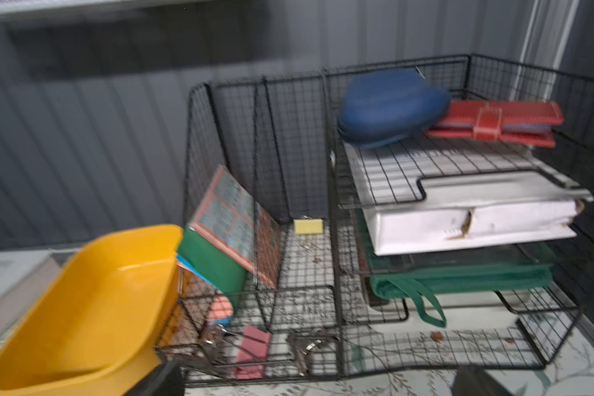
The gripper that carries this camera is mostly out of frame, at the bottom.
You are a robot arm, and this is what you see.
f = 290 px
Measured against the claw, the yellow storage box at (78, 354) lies left.
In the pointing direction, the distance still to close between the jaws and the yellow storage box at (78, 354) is 19 cm.
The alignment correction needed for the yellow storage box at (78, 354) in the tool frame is 31 cm left and 23 cm down.
